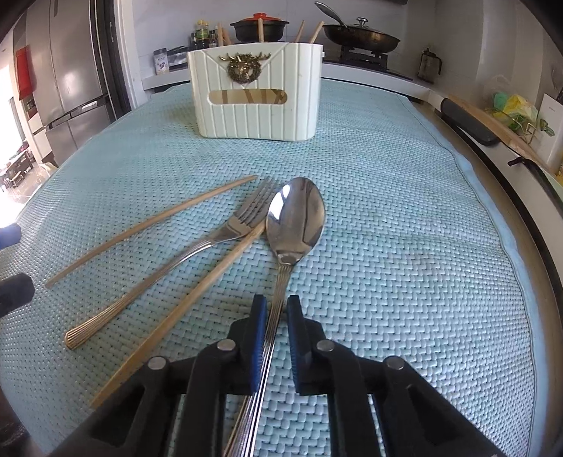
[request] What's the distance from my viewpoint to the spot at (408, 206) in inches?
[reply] 7.4
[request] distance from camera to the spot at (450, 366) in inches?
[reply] 3.6
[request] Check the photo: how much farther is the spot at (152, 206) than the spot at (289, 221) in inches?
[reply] 1.0
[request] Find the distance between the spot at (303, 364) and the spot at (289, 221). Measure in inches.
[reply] 4.1
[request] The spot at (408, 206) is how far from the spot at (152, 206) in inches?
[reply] 9.3
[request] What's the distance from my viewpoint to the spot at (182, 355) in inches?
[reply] 4.0
